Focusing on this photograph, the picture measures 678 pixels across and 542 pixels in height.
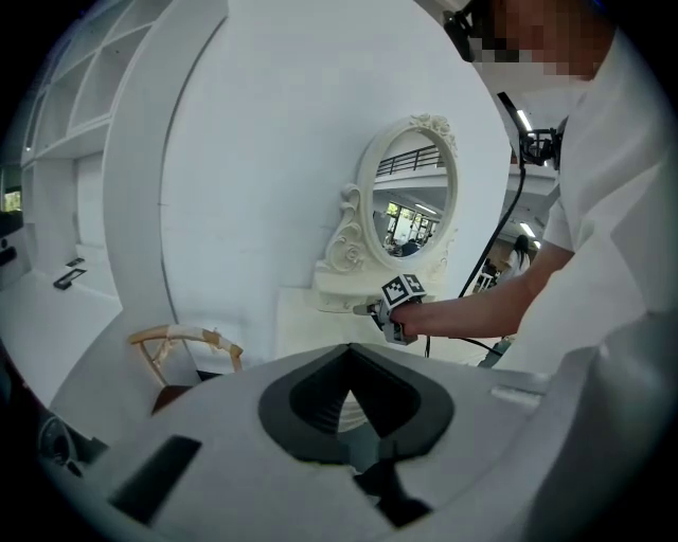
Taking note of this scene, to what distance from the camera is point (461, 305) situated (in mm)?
271

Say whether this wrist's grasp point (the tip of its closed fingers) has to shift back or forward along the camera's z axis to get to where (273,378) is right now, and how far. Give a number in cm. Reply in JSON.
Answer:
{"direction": "back", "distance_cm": 4.5}

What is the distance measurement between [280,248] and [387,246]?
470 millimetres

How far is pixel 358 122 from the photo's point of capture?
0.487 metres

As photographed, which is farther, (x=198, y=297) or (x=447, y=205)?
(x=447, y=205)

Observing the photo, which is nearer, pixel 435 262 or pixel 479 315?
pixel 479 315

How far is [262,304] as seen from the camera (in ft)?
2.186

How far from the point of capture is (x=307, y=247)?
63.2 centimetres

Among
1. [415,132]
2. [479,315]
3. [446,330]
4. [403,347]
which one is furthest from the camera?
[415,132]

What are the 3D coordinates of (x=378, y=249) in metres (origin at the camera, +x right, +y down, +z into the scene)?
(0.146, -0.086, 0.642)

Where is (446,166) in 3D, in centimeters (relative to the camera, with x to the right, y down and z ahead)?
(55.6, -55.8, 68.1)

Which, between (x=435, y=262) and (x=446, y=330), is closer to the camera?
(x=446, y=330)

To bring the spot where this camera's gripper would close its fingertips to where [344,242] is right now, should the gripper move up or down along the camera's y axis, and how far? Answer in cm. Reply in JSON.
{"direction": "up", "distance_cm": 15.7}

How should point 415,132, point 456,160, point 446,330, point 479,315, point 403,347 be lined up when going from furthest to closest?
point 456,160 > point 415,132 > point 403,347 > point 446,330 > point 479,315

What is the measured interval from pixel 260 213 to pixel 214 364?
3.237 feet

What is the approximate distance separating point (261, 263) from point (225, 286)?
0.648 ft

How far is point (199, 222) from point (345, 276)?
619 mm

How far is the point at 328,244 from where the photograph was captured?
0.589 meters

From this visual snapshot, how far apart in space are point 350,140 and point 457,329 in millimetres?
691

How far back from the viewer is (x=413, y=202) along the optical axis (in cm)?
71.0

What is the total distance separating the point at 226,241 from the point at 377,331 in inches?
25.79

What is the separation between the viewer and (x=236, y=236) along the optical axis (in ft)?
1.758

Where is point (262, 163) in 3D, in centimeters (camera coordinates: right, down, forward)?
(-28.5, -37.8, 46.7)

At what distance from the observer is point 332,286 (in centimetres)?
55.4

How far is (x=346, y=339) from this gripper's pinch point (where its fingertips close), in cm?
38.8

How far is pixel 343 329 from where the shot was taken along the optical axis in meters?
0.495

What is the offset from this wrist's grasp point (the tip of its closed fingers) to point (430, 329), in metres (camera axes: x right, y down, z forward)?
(0.180, 0.075, 0.196)
